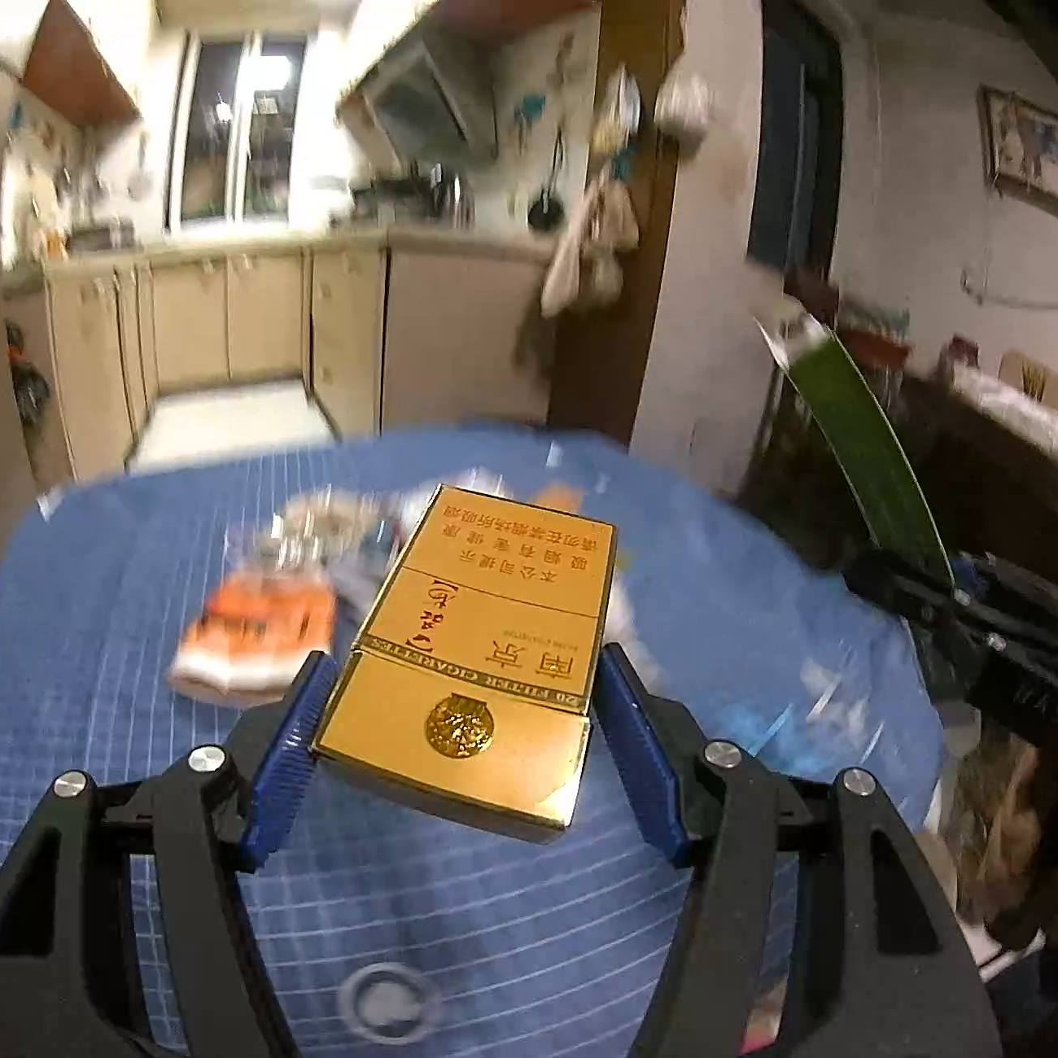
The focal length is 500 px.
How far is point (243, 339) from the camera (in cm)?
224.8
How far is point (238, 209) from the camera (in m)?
2.229
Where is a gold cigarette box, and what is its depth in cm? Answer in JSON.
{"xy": [459, 703], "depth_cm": 10.2}
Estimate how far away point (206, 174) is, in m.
2.010
